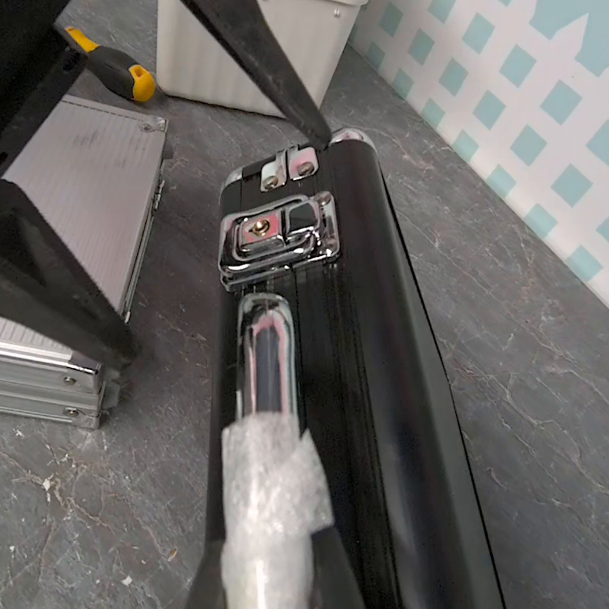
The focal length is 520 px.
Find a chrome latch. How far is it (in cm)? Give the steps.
Pixel: (284, 236)
Edges: (220, 254), (336, 220)
Size in the image = sqrt((336 - 220)^2 + (254 - 220)^2) = 121 px
Actual size: about 4.0 cm
Distance = focal length * actual size / size in the image = 520 * 4.0 / 121 = 17.2 cm
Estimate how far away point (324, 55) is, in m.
0.473
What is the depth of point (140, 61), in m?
0.535
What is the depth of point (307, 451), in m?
0.084
